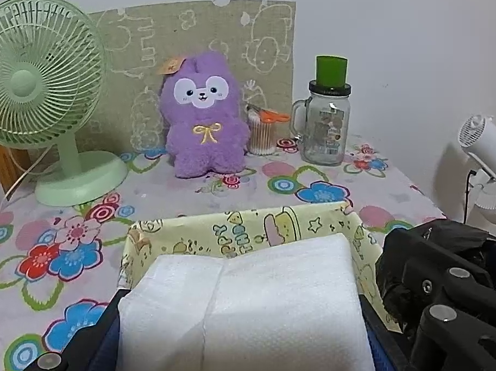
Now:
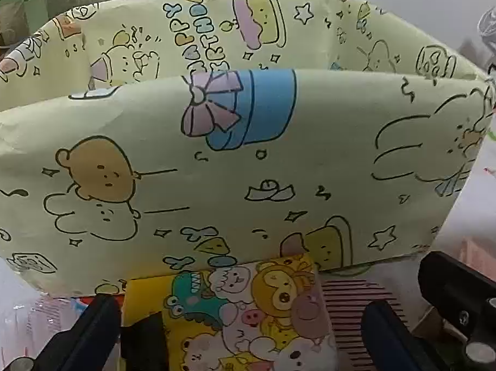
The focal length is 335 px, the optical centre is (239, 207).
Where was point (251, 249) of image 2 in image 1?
out of view
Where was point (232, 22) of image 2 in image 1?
[263, 236]
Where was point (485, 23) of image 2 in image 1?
[465, 133]
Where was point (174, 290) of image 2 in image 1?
out of view
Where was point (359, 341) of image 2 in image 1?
out of view
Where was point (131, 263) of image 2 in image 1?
out of view
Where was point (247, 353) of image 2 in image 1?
out of view
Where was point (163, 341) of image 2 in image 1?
out of view
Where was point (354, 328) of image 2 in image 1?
out of view
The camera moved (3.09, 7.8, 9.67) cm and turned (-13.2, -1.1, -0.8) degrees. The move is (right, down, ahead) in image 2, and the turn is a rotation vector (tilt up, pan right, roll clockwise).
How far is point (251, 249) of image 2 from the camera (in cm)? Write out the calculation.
In image 1: out of view, so can't triangulate
Estimated depth ≈ 12.2 cm
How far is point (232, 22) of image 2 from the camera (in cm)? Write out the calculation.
In image 1: (263, 236)
Lens distortion: too large to triangulate
Estimated depth ≈ 19.2 cm
